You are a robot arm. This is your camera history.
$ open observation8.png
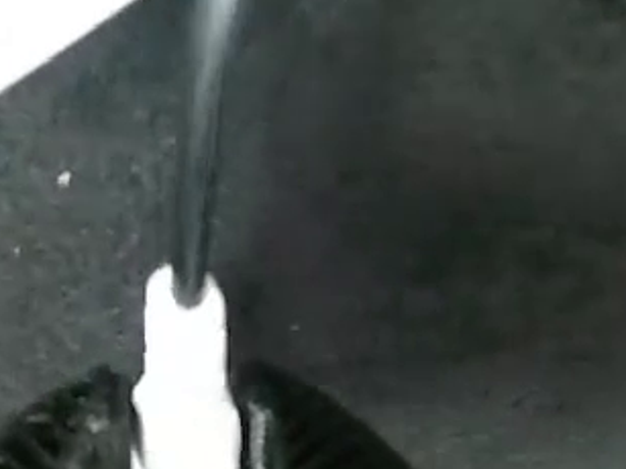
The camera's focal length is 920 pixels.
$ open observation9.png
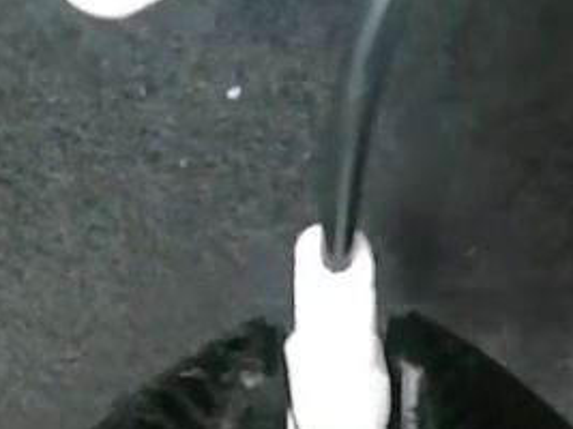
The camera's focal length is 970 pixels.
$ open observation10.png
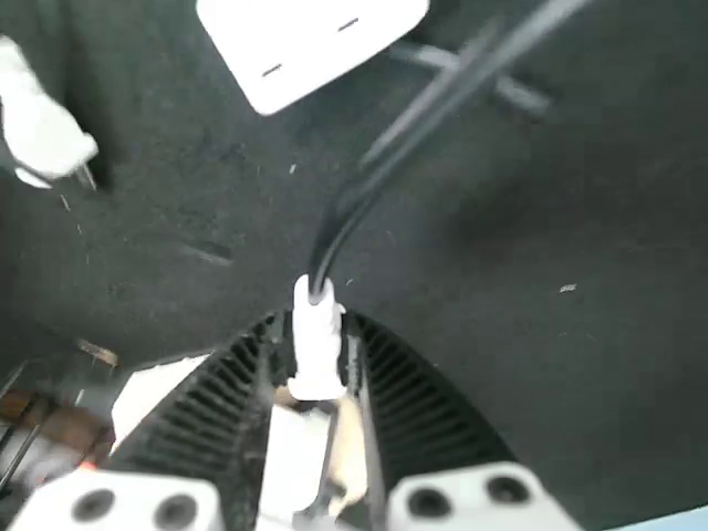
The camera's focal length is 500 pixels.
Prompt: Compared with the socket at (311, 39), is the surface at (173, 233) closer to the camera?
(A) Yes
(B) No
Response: B

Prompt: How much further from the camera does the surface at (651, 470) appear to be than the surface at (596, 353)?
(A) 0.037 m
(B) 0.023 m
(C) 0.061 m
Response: A

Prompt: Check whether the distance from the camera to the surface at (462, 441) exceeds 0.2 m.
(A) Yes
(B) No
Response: B

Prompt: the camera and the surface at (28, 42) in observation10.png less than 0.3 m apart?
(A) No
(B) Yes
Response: B

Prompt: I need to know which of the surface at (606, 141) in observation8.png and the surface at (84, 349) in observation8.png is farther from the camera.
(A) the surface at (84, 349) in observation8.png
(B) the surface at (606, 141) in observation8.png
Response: A

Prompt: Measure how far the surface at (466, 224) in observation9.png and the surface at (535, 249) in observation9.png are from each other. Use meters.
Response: 0.010 m.

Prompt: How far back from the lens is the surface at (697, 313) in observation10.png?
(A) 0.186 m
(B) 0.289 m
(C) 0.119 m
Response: A

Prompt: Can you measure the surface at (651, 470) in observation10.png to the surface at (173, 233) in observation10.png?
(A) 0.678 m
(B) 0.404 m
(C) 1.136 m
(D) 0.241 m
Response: D

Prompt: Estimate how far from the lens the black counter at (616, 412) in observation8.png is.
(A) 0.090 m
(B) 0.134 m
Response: B

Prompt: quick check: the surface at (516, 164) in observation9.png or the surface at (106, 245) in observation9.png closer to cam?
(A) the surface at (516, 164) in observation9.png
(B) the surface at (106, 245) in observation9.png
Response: A

